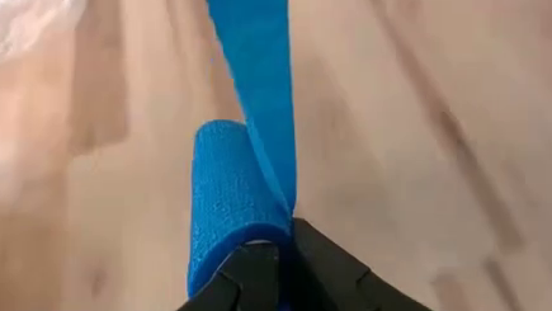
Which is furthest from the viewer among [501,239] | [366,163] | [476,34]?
[476,34]

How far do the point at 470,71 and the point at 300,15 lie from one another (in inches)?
4.41

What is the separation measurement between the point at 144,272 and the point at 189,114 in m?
0.101

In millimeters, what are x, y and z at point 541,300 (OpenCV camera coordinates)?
(110, 60, 178)

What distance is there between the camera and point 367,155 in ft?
0.737

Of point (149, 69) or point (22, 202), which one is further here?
point (149, 69)

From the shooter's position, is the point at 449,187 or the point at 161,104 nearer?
the point at 449,187

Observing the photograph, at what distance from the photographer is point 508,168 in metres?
0.209

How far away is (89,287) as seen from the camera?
0.213 m

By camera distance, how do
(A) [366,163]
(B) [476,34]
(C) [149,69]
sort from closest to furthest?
(A) [366,163] < (B) [476,34] < (C) [149,69]

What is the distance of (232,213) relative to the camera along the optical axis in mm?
99

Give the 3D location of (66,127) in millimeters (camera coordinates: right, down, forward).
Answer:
(-146, -20, 273)

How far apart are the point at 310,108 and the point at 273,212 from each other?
0.150 m

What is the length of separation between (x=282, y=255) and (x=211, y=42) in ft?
0.751

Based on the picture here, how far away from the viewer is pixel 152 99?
0.271 m

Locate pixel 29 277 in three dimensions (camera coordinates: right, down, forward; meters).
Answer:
(-0.142, 0.070, 0.222)

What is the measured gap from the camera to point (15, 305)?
0.703 ft

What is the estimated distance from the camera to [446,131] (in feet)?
0.733

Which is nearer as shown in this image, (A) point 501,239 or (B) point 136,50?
(A) point 501,239

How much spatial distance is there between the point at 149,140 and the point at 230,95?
0.193ft

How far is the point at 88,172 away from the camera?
25.1 centimetres

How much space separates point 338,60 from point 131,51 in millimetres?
152

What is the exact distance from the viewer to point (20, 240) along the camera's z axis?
0.235m
